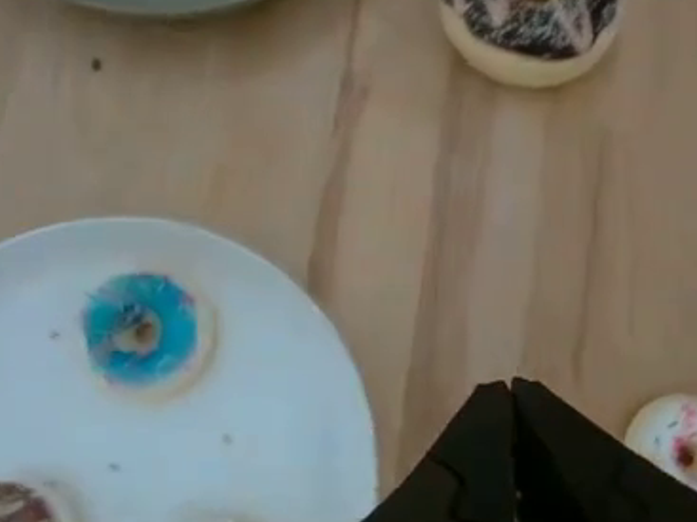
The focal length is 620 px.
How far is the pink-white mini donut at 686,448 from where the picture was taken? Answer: 0.226 m
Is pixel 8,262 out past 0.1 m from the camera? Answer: yes
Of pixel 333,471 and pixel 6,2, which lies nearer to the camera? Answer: pixel 333,471
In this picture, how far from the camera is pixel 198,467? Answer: 0.250 m
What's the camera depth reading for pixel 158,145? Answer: 0.286 m
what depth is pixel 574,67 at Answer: 0.262 m
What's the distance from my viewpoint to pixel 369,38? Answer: 0.293 m
